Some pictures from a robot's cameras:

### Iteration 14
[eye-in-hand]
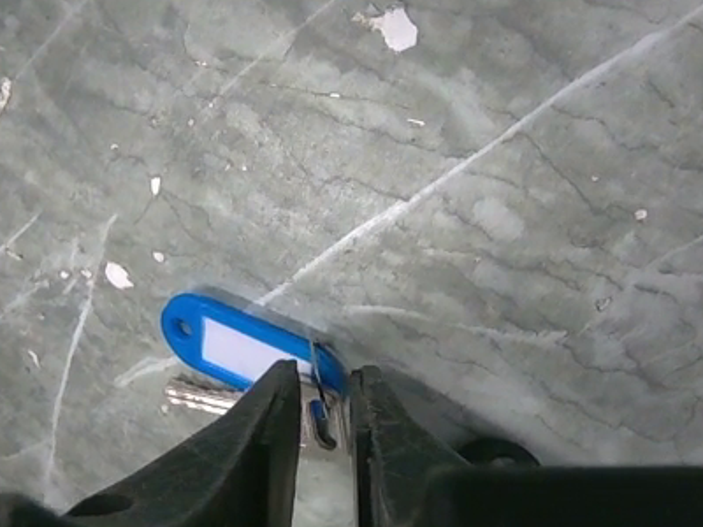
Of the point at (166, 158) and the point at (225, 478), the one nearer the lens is the point at (225, 478).
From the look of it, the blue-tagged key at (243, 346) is 162 millimetres from the camera.
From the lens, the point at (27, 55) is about 167 millimetres away.

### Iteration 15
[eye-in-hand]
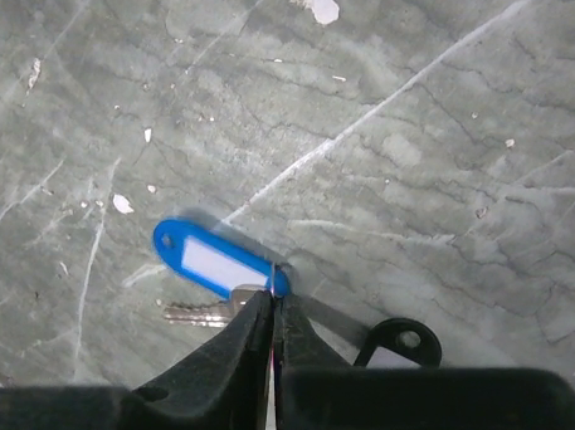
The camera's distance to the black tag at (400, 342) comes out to 142 millimetres.
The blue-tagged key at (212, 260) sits 157 millimetres from the camera.
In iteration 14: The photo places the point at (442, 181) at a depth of 136 millimetres.
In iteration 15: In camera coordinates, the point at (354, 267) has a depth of 143 millimetres.
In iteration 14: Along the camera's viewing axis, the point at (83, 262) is 180 millimetres out.
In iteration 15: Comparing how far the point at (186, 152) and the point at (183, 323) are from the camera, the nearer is the point at (186, 152).
